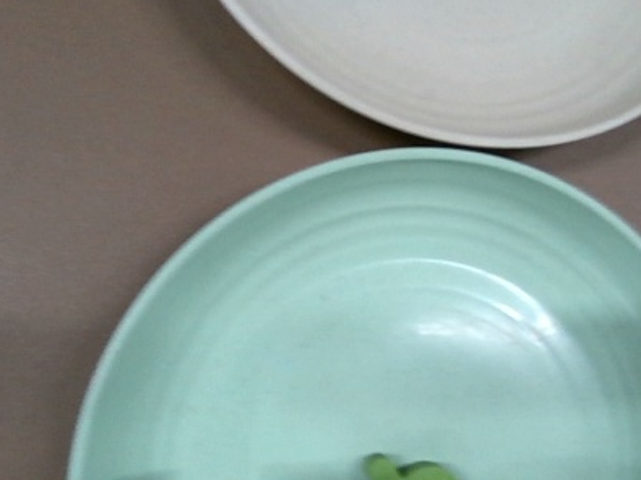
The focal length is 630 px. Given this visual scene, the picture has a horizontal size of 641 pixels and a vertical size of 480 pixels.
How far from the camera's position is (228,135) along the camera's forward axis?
8.30 inches

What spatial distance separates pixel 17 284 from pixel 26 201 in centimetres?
2.5

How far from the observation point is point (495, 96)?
0.709 feet

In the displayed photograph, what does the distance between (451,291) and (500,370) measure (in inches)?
1.25

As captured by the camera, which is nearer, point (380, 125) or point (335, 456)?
point (335, 456)

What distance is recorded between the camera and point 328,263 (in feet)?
0.656

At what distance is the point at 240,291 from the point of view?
19.3 cm

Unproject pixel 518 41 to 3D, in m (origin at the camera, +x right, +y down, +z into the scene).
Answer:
(0.070, -0.070, 0.223)

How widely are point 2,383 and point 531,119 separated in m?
0.186

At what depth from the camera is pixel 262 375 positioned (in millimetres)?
196

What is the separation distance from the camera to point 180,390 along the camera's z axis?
0.189 m

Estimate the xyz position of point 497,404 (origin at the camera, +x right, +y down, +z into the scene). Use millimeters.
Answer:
(59, 55, 202)

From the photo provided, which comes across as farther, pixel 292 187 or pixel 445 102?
pixel 445 102

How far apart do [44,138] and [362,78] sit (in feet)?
0.326

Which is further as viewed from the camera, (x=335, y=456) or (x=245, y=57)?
(x=245, y=57)

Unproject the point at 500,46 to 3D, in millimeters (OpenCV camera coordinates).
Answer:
(64, -68, 222)

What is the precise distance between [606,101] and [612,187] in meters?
0.032

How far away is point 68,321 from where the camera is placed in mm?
199

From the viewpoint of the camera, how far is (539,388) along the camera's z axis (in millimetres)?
204

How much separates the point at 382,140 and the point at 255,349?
82 millimetres

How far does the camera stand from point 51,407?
0.195m
